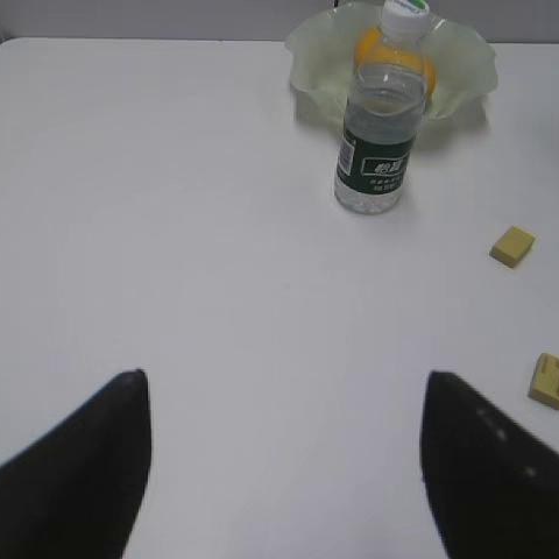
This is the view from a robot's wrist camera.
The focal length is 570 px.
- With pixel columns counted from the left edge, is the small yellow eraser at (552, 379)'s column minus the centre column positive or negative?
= positive
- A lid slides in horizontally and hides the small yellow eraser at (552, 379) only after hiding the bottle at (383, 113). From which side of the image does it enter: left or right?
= left
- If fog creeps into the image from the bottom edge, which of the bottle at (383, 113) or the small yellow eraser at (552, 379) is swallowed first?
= the small yellow eraser
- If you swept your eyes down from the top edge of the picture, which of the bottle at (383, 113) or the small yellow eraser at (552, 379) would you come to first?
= the bottle
